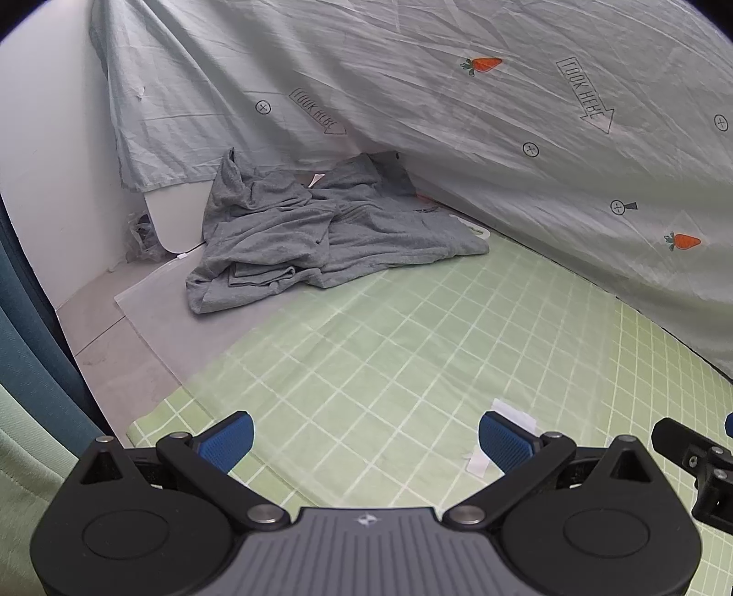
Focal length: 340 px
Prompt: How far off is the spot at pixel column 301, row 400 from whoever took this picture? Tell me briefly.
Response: Depth: 36.2cm.

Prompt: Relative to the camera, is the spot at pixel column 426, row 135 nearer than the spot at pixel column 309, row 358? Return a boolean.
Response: false

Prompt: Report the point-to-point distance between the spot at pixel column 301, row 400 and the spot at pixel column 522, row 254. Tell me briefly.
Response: roughly 48.8cm

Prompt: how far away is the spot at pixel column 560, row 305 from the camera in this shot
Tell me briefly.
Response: Its depth is about 50.4cm.

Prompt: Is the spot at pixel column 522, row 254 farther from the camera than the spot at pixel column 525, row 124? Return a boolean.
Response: true

